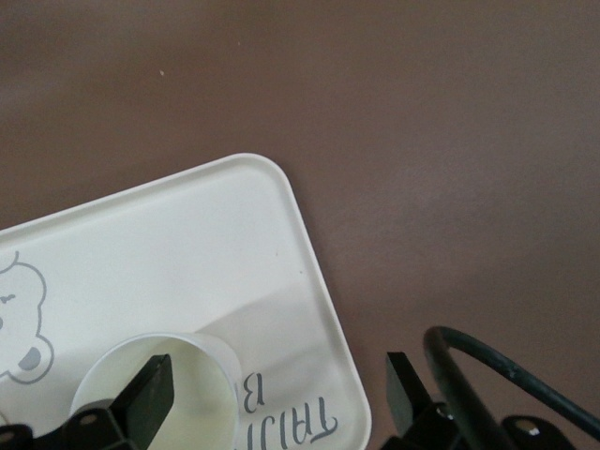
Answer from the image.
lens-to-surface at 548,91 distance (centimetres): 29.0
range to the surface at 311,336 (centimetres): 25.0
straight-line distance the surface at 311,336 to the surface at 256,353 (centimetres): 4.0
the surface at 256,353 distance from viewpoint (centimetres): 24.8
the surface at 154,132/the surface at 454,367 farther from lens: surface at 154,132
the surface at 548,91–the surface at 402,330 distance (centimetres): 22.5
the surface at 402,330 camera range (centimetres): 25.5
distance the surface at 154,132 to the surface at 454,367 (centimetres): 25.7
